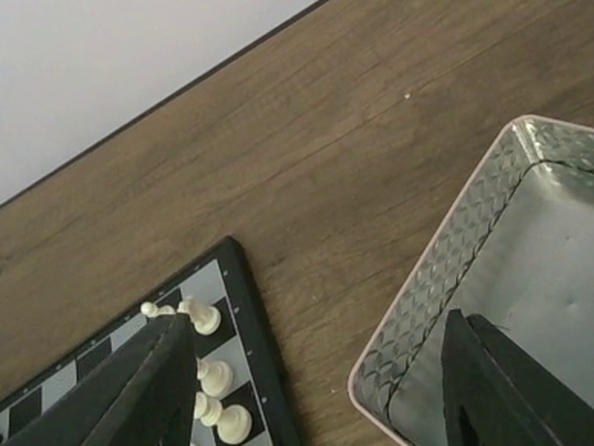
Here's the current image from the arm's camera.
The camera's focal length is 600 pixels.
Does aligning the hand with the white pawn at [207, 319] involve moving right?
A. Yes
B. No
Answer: B
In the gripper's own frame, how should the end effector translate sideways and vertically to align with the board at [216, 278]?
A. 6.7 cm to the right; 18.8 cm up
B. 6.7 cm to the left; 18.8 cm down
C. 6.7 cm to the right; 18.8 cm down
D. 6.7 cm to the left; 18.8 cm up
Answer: B
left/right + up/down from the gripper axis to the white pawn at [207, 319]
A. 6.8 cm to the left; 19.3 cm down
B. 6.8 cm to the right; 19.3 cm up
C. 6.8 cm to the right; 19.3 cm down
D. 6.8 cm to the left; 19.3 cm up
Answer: A
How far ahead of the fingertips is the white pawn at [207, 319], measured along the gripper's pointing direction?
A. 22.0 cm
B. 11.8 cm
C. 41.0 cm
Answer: A
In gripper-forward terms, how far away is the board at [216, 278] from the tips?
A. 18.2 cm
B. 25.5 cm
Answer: B
